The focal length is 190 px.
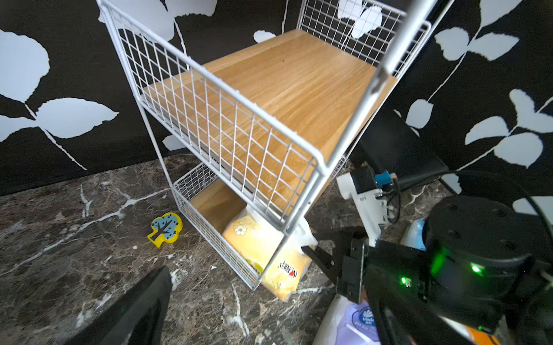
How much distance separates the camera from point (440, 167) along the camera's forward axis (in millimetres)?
498

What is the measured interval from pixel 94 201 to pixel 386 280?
0.468 meters

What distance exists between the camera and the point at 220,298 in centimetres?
30.9

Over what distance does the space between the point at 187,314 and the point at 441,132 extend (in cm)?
80.3

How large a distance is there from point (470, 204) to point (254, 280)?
0.897ft

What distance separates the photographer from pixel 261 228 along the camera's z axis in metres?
0.301

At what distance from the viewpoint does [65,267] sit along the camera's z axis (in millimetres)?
295

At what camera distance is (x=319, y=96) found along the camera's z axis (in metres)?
0.233

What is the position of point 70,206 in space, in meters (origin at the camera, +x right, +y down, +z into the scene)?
(-0.358, 0.066, 0.345)

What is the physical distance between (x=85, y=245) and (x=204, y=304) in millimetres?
215

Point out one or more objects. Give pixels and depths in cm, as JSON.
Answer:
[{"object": "pale yellow pack", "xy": [287, 266], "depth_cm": 28.0}]

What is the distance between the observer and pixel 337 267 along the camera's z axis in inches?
9.45

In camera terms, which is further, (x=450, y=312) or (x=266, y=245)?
(x=266, y=245)

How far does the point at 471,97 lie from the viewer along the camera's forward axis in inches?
21.05

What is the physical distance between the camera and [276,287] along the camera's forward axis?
0.918ft

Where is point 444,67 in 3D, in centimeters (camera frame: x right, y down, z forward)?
(51.1, -27.5, 56.9)

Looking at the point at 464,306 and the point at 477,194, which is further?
the point at 477,194

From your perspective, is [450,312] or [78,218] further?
[78,218]
